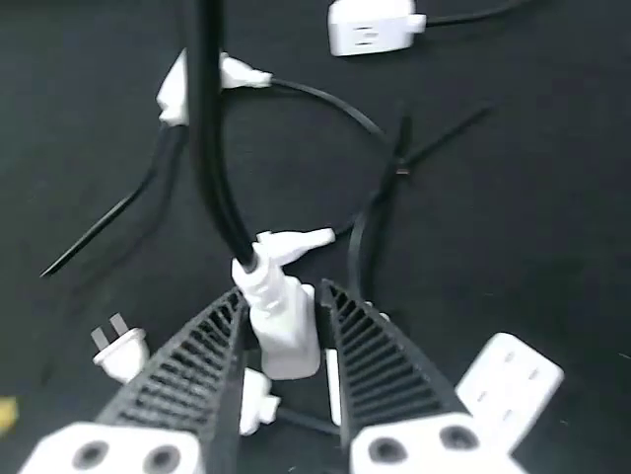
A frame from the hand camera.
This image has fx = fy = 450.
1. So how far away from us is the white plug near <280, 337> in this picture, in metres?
Approximately 0.115 m.
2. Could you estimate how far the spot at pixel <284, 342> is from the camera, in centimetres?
Approximately 11.5 cm.
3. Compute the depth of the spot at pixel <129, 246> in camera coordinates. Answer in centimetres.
Approximately 27.8 cm.
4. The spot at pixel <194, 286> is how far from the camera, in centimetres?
Approximately 25.8 cm.
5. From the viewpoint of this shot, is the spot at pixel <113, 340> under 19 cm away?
No.
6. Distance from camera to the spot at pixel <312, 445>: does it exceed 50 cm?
No.
